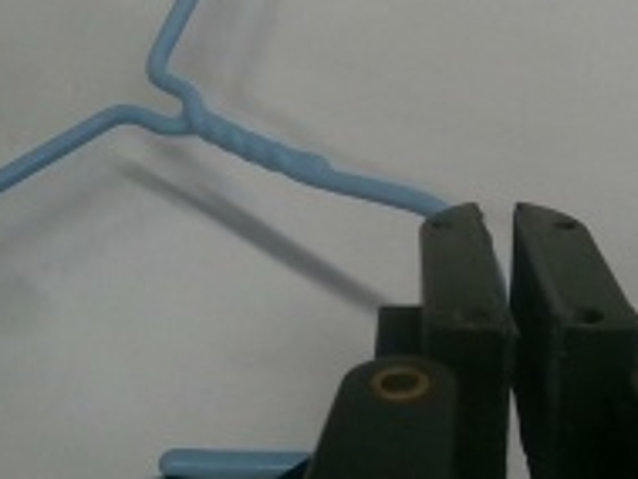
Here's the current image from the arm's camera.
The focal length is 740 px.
How do the spot at (113,116) and the spot at (369,295) compare, which is closer to the camera? Answer in a sentence.
Of the spot at (113,116) and the spot at (369,295), the shallower in depth is the spot at (369,295).
What is the depth value of the spot at (400,133) in inches? Answer in a sentence.
In camera coordinates, the spot at (400,133) has a depth of 6.8 inches.
Which of the spot at (612,406) or the spot at (251,268) is the shorter distance from the camera? Answer in a sentence.
When the spot at (612,406) and the spot at (251,268) are compared by distance to the camera, the closer is the spot at (612,406).
